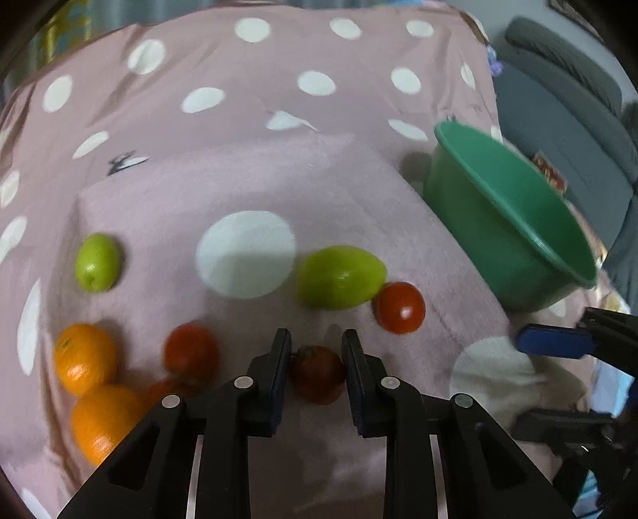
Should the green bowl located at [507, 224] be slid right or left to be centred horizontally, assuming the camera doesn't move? left
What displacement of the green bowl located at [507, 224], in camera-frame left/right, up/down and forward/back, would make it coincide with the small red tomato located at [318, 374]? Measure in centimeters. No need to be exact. left: 11 cm, then down: 7 cm, then back: 1 cm
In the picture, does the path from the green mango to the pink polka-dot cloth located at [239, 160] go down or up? up
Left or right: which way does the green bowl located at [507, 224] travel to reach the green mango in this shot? left
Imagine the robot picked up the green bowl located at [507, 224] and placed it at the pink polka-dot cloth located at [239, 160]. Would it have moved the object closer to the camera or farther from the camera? farther
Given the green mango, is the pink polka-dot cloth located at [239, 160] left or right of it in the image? left
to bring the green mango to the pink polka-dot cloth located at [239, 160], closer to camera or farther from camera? farther
